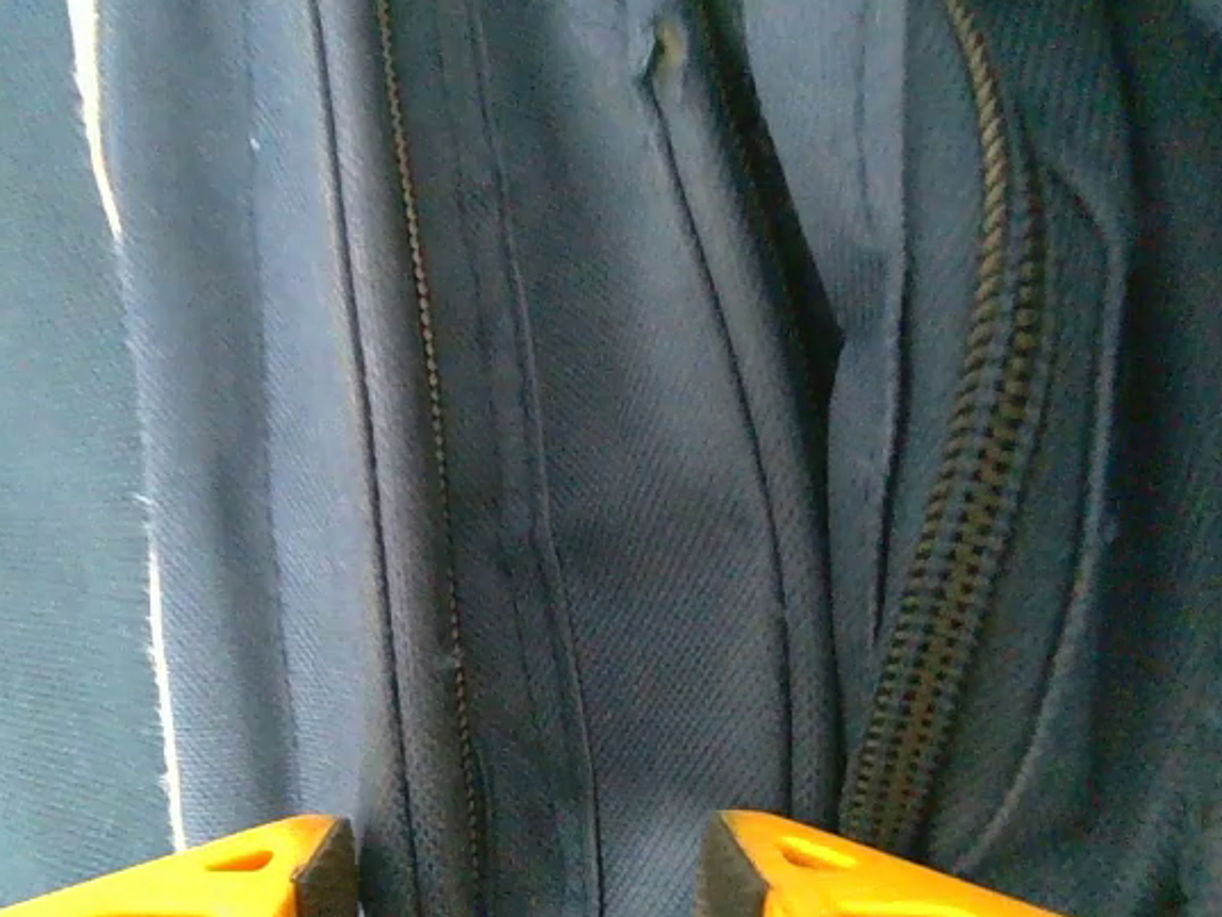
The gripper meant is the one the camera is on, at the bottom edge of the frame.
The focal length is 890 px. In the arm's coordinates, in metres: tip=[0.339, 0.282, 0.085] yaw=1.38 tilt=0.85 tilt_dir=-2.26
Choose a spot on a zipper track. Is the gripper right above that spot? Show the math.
Zipper track: at (965, 535)
Going straight down, the gripper lands at: (582, 853)
Offset right in the picture ≈ 0.035 m
Offset up in the picture ≈ 0.036 m
Picture right, in the arm's axes = (cos(yaw), sin(yaw)) = (cos(1.38), sin(1.38)) = (0.190, 0.982)
Picture up, in the arm's axes = (-sin(yaw), cos(yaw)) = (-0.982, 0.190)
Move = offset right · picture right + offset up · picture up = 0.035 · (0.190, 0.982) + 0.036 · (-0.982, 0.190) = (-0.029, 0.041) m
New position = tip + move = (0.339, 0.282) + (-0.029, 0.041) = (0.310, 0.323) m
Length of the move = √((-0.029)² + 0.041²) = 0.050 m
Lined up (within 0.02 m)? 0.050 ≥ 0.02, so no
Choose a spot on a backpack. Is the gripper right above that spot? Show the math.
Backpack: at (519, 433)
Going straight down, the gripper lands at: (582, 853)
Offset right in the picture ≈ -0.007 m
Offset up in the picture ≈ 0.047 m
Picture right, in the arm's axes = (cos(yaw), sin(yaw)) = (cos(1.38), sin(1.38)) = (0.190, 0.982)
Picture up, in the arm's axes = (-sin(yaw), cos(yaw)) = (-0.982, 0.190)
Move = offset right · picture right + offset up · picture up = -0.007 · (0.190, 0.982) + 0.047 · (-0.982, 0.190) = (-0.047, 0.002) m
New position = tip + move = (0.339, 0.282) + (-0.047, 0.002) = (0.292, 0.284) m
Length of the move = √((-0.047)² + 0.002²) = 0.047 m
Lined up (within 0.02 m)? 0.047 ≥ 0.02, so no
